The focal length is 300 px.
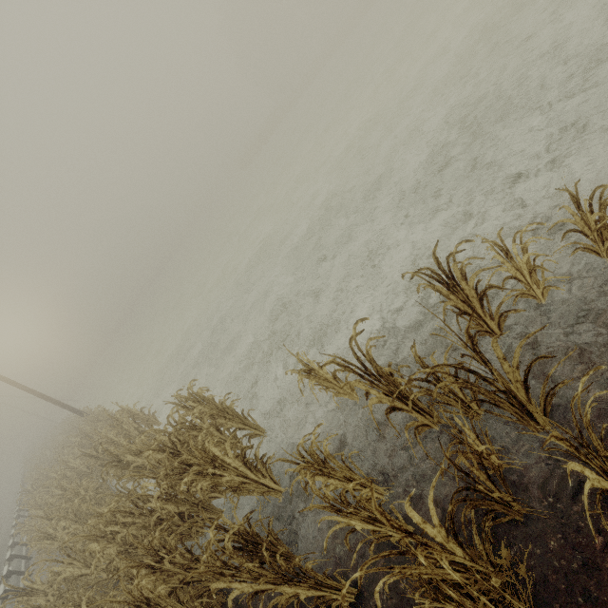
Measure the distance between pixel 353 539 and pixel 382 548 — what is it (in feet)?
1.42

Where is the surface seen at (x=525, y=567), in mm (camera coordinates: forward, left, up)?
(2600, -1897, -2254)

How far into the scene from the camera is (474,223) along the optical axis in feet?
17.9

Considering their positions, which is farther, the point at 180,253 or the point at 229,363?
the point at 180,253

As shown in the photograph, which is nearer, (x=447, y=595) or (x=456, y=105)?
(x=447, y=595)

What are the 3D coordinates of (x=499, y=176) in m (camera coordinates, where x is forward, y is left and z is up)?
(5.64, -3.62, 2.37)

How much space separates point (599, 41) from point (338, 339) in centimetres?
739

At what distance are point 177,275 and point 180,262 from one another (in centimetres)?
798

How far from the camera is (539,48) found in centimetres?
696

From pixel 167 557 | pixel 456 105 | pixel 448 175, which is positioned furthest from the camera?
pixel 456 105

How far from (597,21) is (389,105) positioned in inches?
317

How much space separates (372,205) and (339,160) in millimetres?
6584

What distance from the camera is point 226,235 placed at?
98.5 ft

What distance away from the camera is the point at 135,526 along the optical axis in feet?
18.6

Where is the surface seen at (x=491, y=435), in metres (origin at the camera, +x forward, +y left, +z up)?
(3.35, -2.07, -1.45)

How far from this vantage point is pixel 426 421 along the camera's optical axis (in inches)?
145

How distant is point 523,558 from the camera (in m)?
2.64

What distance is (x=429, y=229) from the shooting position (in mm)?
6293

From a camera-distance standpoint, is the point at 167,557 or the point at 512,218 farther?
the point at 512,218

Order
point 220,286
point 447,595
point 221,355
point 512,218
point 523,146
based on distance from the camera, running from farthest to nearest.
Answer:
point 220,286 > point 221,355 > point 523,146 > point 512,218 > point 447,595

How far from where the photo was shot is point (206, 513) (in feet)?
19.3
